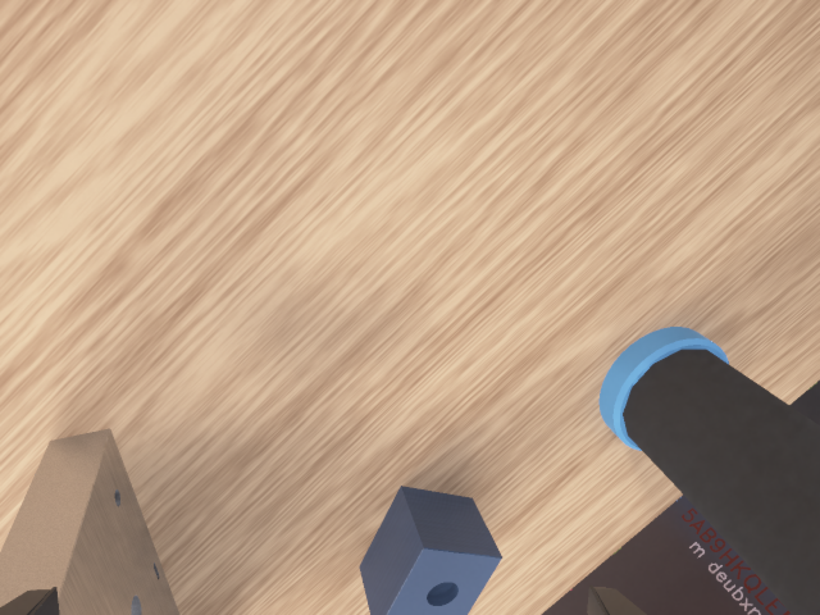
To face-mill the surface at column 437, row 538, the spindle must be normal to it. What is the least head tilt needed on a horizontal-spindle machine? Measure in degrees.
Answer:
0 degrees
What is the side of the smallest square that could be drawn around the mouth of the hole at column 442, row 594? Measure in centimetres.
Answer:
2.1 centimeters
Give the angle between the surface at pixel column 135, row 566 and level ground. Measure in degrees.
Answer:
90 degrees
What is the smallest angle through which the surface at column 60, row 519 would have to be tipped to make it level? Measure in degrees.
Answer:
90 degrees
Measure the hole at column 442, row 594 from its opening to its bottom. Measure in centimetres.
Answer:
0.8 centimeters
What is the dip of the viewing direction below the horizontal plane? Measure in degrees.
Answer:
60 degrees
